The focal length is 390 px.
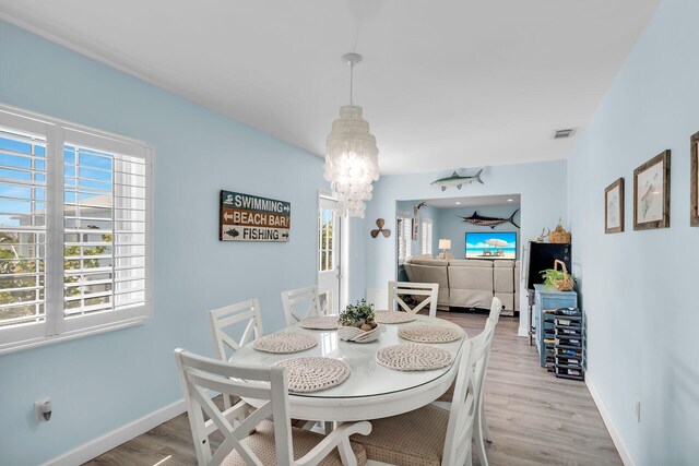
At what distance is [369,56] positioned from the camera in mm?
2293

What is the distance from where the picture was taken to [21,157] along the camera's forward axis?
6.57 feet

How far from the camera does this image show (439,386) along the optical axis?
1626 mm

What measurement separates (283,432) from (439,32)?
78.6 inches

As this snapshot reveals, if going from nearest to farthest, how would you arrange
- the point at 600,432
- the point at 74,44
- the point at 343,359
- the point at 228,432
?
the point at 228,432 → the point at 343,359 → the point at 74,44 → the point at 600,432

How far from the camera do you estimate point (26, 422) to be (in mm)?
2031

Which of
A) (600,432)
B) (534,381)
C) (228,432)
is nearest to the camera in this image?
(228,432)

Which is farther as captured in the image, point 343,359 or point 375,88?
point 375,88

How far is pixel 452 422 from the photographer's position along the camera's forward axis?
1.48 m

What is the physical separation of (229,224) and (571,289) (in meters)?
3.49

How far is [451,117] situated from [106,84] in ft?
8.61

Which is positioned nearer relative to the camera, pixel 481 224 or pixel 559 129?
pixel 559 129

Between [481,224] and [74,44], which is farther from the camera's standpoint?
[481,224]

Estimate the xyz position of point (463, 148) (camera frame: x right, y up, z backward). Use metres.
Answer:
(1.34, 0.99, -4.52)

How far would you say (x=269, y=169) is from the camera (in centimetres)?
403

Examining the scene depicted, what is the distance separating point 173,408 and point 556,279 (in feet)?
12.4

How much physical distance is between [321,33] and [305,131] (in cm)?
184

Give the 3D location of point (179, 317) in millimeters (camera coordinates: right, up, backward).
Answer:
(-1300, -644, -2949)

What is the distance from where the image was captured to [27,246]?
1.97m

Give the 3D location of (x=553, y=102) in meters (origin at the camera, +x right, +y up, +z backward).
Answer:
(1.60, 1.03, -3.03)

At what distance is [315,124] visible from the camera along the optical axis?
12.0 feet

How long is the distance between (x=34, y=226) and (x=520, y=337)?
522cm

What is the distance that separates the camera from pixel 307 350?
202cm
